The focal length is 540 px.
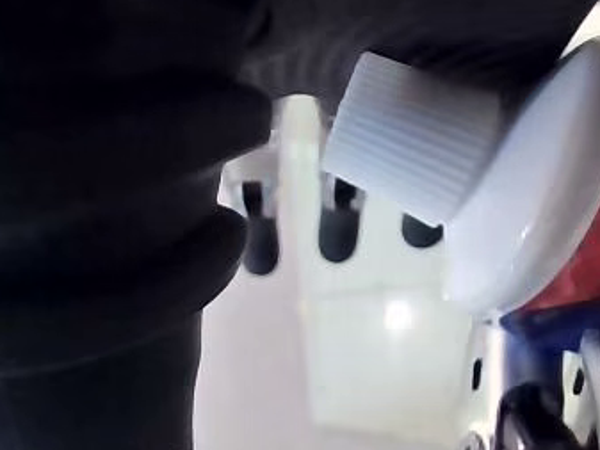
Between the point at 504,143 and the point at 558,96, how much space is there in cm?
1.0

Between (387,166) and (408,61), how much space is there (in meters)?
0.020

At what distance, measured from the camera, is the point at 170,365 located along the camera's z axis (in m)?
0.074

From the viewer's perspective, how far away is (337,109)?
0.096 metres

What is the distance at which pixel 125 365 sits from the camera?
2.72 inches

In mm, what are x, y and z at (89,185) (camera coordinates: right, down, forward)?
(-19, -3, 50)

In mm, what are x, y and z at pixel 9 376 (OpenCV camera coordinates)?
(-34, 18, 62)

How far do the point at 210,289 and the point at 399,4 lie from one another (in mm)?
41

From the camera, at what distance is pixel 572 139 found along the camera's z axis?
8.3 cm

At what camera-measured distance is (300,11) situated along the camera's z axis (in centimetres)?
6.8

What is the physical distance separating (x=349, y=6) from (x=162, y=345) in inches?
1.90

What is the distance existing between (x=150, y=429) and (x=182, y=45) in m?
0.053

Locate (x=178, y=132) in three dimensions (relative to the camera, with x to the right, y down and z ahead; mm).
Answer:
(-12, -9, 54)

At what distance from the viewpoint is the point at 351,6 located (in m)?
0.070

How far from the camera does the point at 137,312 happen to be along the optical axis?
61 millimetres

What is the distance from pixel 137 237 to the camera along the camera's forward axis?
6.1 cm

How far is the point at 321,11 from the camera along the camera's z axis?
0.229 feet
